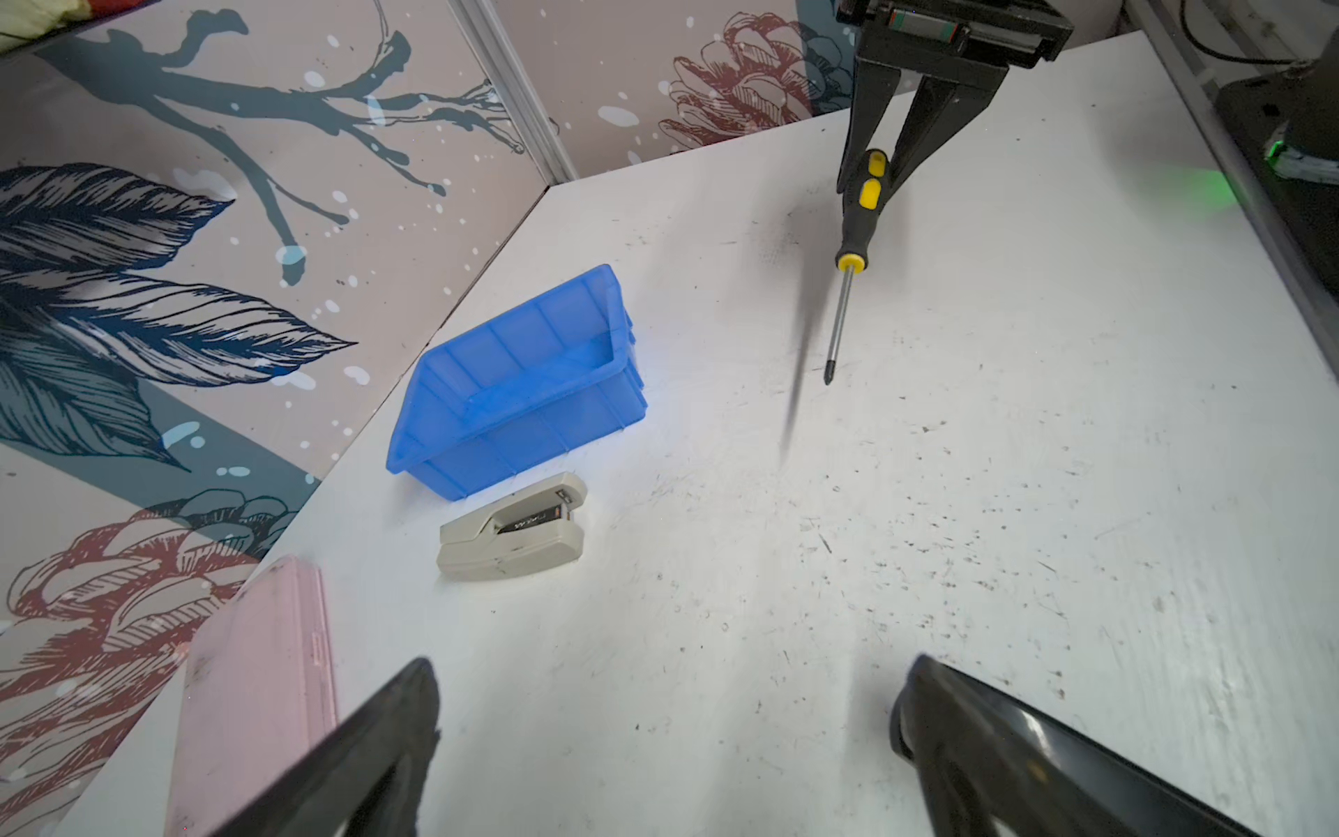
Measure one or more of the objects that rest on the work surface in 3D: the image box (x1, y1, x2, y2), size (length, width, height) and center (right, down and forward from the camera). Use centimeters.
- beige stapler: [437, 472, 587, 580]; [10.2, 4.9, 2.9]; [-10.0, 7.7, 31.3] cm

